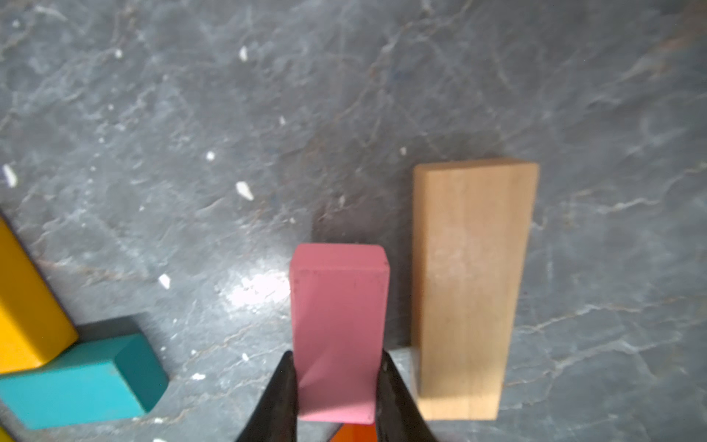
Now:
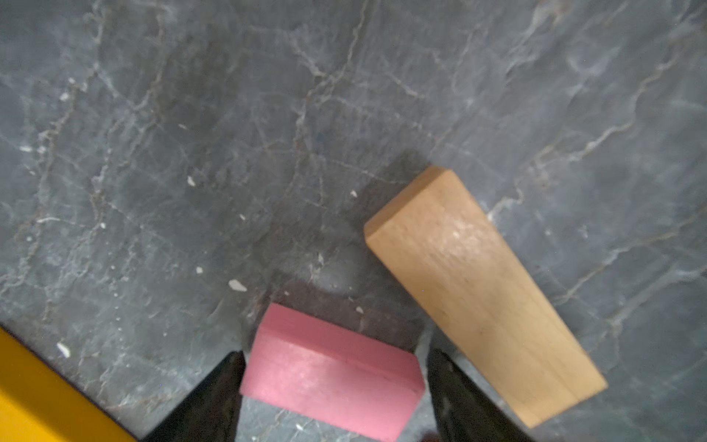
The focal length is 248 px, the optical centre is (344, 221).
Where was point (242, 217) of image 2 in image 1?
[282, 120]
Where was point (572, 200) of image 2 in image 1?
[581, 247]
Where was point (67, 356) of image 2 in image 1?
[12, 185]
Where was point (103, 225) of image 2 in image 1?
[118, 54]
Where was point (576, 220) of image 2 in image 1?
[575, 265]
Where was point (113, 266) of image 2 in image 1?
[111, 107]
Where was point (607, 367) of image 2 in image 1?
[534, 400]
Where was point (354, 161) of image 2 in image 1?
[418, 118]
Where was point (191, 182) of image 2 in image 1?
[243, 55]
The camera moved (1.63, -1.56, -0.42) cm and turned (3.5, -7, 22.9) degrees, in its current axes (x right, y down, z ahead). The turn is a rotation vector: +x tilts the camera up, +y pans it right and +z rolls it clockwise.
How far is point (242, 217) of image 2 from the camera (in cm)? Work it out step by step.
In image 1: (282, 120)
Lens distortion: small
Corrected for the turn = (282, 120) rotated by (-3.5, 7, -22.9) degrees = (284, 164)
Shift in y = 164 - 217 = -53 px
Pixels from centre = 164 - 221 = -57 px
Depth = (focal length * move down - pixels from centre * move ahead) / shift = (248 * (-1.56) - (-57) * (-0.42)) / (-53) = (-386.88 - 23.94) / (-53) = -410.82 / (-53) = 7.8 cm
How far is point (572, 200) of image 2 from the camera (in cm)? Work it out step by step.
In image 1: (581, 247)
Lens distortion: small
Corrected for the turn = (581, 247) rotated by (-3.5, 7, -22.9) degrees = (638, 153)
Shift in x = 638 - 572 = 66 px
Pixels from centre = 638 - 344 = 294 px
Depth = (focal length * move right - pixels from centre * move ahead) / shift = (248 * 1.63 - 294 * (-0.42)) / 66 = (404.24 - (-123.48)) / 66 = 527.72 / 66 = 8.0 cm
